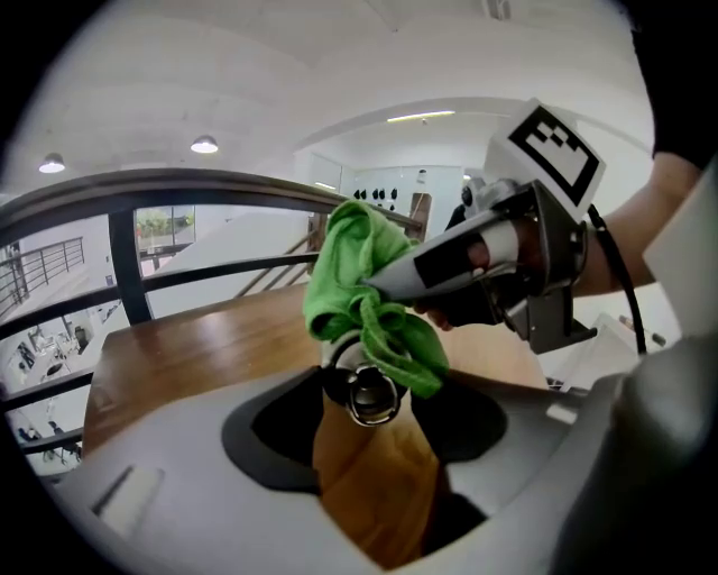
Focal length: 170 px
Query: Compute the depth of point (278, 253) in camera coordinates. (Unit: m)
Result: 1.961
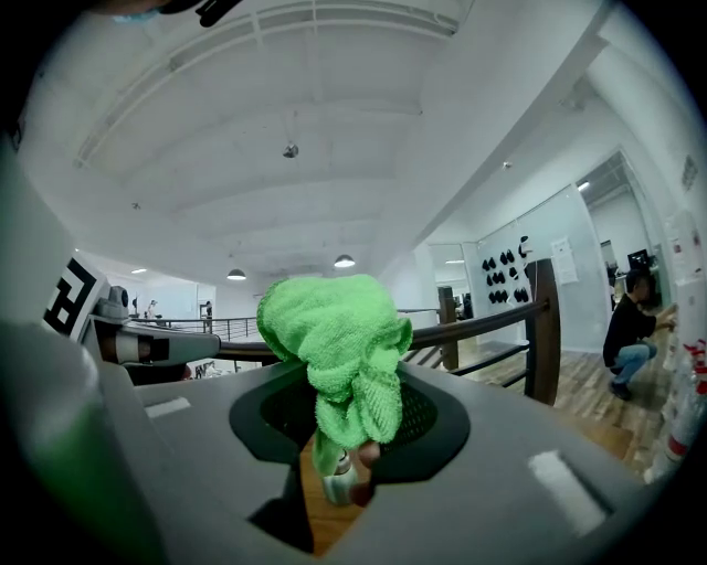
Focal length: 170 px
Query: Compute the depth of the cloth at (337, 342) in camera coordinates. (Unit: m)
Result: 0.078
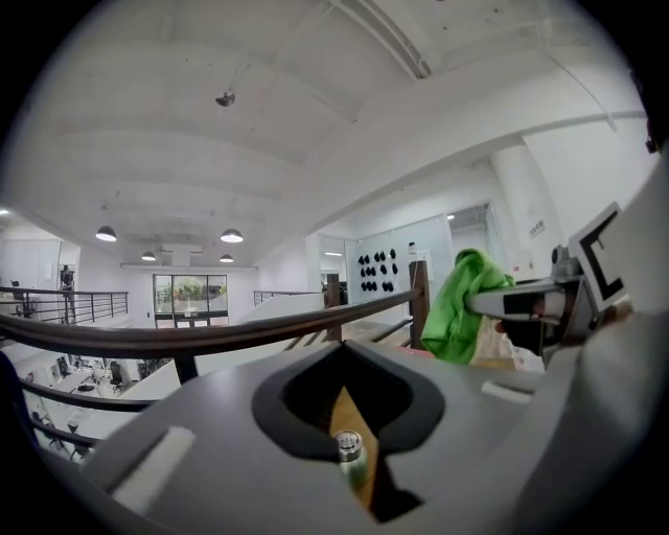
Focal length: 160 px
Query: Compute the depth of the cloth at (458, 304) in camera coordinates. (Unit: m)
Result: 0.147
